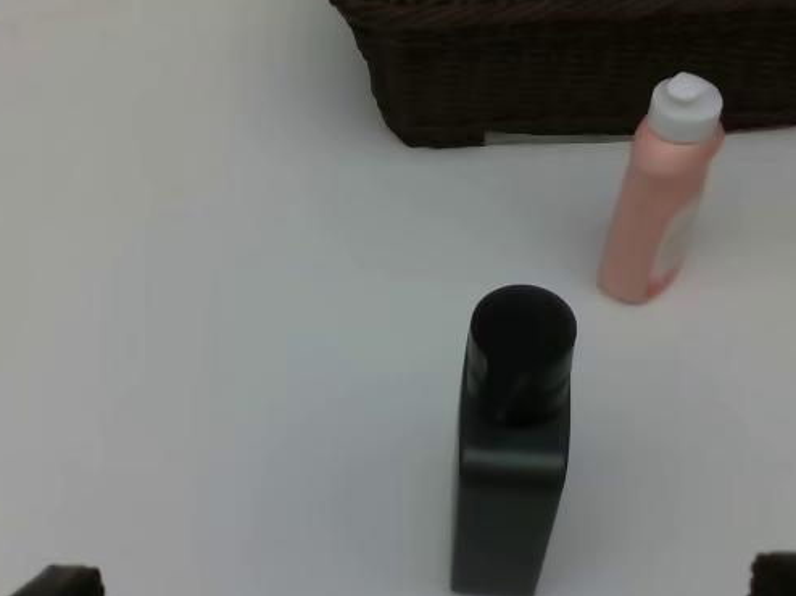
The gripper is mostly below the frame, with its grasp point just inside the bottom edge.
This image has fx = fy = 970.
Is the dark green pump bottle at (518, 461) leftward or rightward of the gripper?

right

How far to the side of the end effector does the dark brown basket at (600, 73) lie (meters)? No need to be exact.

right by 0.10

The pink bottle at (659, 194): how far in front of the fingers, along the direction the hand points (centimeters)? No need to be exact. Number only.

29

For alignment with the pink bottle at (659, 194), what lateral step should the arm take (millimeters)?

right by 106

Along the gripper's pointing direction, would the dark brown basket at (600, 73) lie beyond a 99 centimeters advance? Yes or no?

no

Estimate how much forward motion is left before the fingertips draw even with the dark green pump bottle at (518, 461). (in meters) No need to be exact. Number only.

0.15

